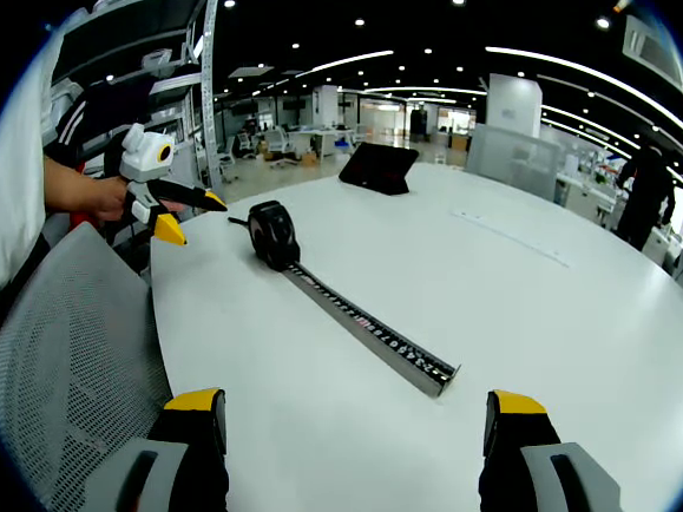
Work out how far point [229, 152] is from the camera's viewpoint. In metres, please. 4.599 metres
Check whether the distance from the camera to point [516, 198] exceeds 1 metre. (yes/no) No
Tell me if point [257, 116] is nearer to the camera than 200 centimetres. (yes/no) No
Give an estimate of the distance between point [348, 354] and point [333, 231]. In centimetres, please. 24.8 centimetres
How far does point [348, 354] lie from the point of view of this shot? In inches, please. 8.4 inches
